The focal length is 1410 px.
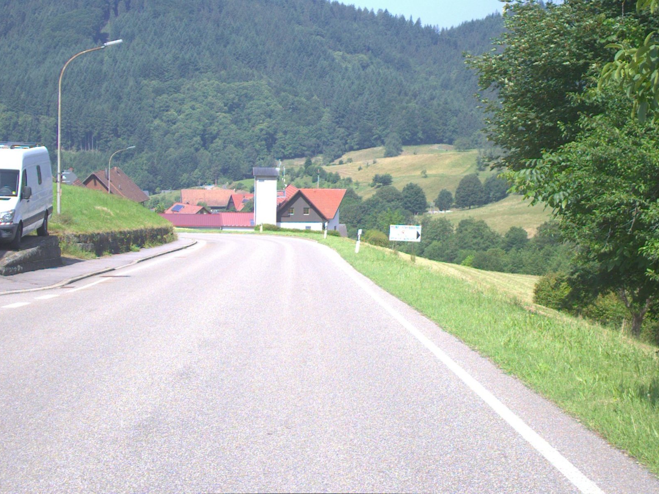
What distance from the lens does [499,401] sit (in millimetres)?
11782

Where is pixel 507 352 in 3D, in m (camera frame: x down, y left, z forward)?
(1.15, -1.95, 15.51)

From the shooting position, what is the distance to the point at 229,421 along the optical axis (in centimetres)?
1040

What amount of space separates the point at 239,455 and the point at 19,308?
14373 mm

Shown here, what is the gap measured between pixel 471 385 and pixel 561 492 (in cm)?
487

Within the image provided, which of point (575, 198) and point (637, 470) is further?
point (575, 198)

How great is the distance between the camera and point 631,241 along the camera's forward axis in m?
22.1

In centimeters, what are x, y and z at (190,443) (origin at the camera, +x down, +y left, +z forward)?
(131, 93, 945)

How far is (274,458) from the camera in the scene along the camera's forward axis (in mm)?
8801

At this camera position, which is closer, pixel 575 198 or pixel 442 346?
pixel 442 346

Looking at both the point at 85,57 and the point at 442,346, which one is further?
the point at 85,57

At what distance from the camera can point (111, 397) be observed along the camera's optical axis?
459 inches

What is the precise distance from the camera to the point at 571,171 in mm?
25603

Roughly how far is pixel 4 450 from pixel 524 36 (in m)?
17.8

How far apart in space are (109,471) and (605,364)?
6704mm

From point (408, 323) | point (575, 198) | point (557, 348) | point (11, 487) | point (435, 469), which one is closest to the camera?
point (11, 487)

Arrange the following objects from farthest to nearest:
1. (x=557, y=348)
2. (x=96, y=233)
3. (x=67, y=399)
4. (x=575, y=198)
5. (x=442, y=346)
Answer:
1. (x=96, y=233)
2. (x=575, y=198)
3. (x=442, y=346)
4. (x=557, y=348)
5. (x=67, y=399)

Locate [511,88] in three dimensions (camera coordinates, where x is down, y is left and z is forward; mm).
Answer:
(-2959, -3417, 26520)

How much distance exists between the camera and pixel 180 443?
9383 mm

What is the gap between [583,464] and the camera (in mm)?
8825

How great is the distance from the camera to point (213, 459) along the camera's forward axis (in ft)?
28.7

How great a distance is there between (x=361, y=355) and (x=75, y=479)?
298 inches

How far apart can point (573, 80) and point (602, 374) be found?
11306 mm
